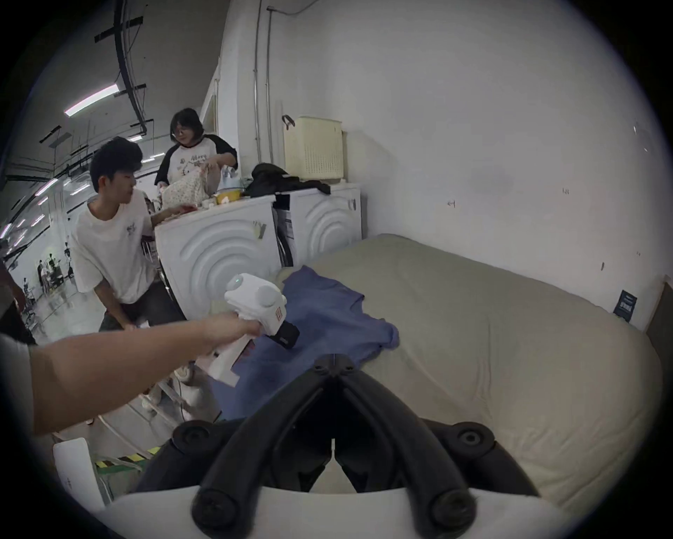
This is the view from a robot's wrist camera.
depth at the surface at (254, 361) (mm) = 428
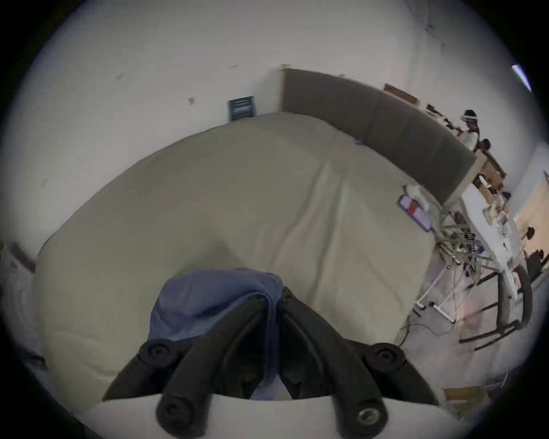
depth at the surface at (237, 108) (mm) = 839
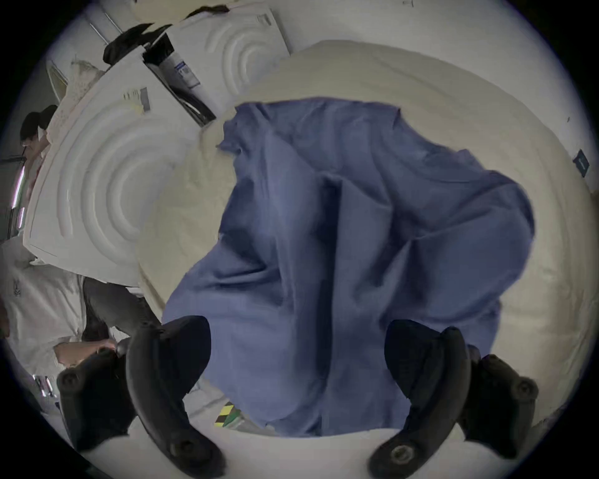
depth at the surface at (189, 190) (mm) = 273
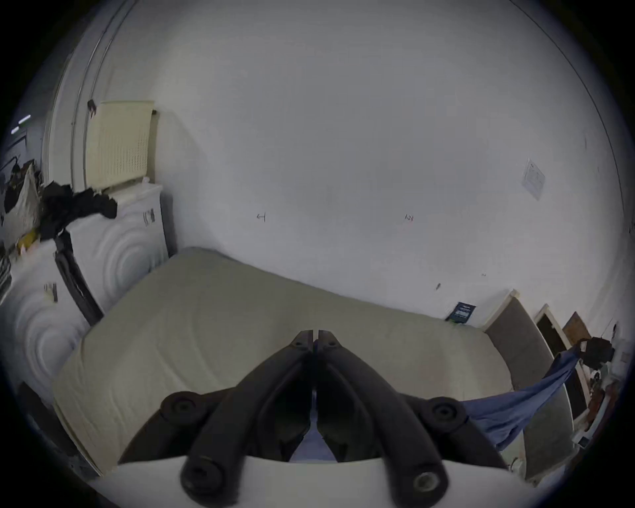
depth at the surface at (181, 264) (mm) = 782
